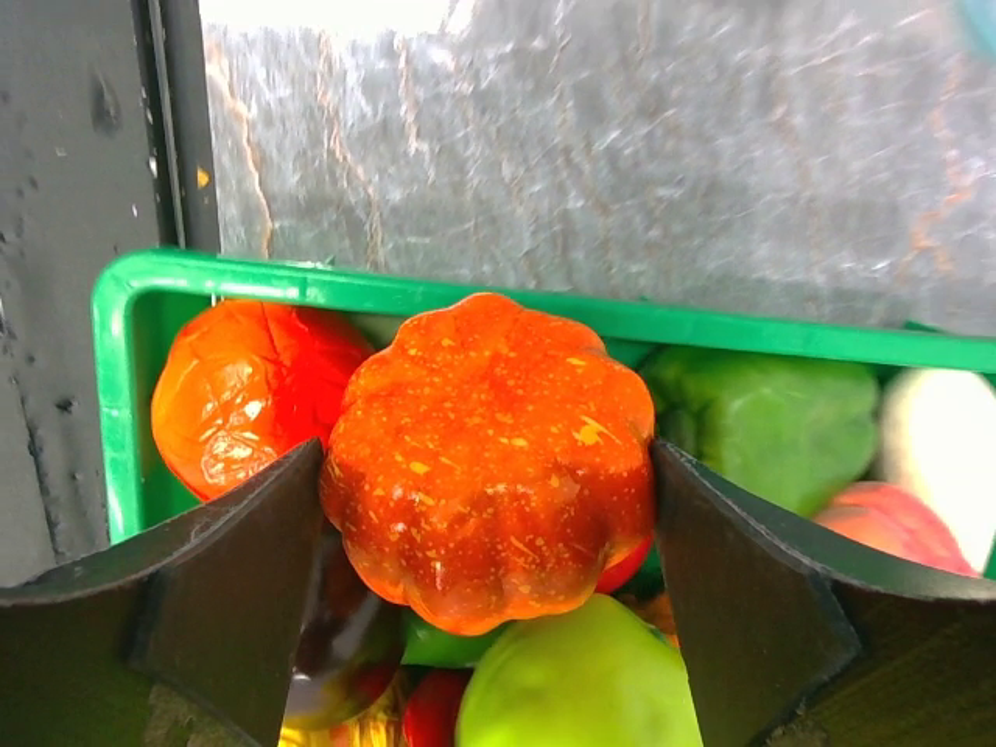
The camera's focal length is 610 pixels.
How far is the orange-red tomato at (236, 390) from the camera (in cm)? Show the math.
Physical span ≈ 7.2 cm
Edges: (153, 430), (360, 333)
Apparent span = √((360 − 153)² + (430 − 333)²) = 229 px
Depth = focal length × physical span ÷ apparent span = 610 × 7.2 ÷ 229 = 19.2 cm
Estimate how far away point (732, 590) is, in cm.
7.0
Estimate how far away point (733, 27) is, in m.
0.231
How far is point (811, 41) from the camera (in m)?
0.236
